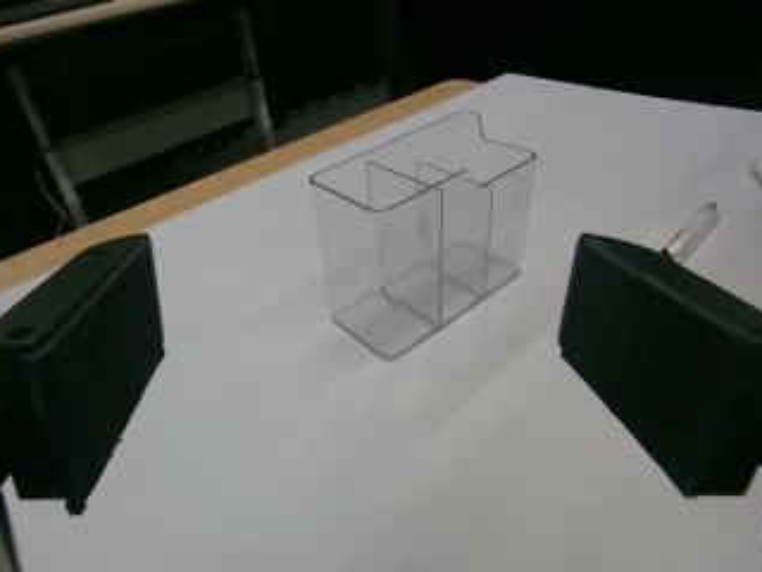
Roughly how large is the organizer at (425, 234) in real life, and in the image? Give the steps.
Physical size ≈ 13.4 cm
Edge pixels: (325, 278), (529, 191)
Apparent size = √((529 − 325)² + (278 − 191)²) = 222 px
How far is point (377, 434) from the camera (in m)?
0.268
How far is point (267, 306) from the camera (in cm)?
36.9
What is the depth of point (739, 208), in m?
0.386
